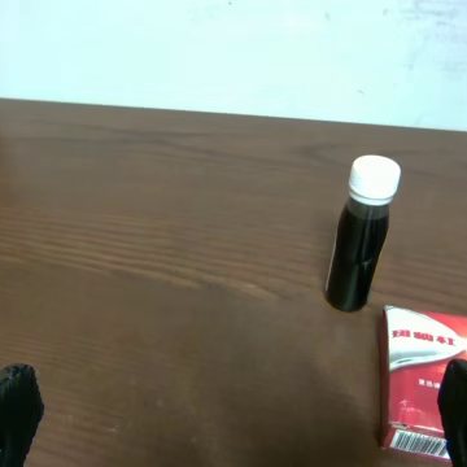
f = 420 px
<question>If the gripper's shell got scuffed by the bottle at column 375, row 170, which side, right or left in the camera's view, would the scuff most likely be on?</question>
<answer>right</answer>
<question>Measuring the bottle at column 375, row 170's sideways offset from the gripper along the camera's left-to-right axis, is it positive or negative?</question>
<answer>positive</answer>
